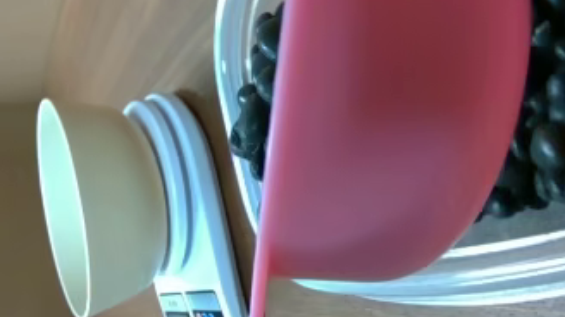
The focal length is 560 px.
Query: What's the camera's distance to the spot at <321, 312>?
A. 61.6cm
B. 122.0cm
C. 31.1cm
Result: C
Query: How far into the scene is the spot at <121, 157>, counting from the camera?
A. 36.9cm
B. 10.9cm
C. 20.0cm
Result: A
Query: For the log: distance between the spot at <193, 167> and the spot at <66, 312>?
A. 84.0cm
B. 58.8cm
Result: A
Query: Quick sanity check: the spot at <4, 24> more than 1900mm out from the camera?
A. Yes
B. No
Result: B
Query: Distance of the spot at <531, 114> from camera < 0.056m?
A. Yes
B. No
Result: B
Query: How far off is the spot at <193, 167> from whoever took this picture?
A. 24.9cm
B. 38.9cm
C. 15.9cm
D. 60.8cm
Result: B
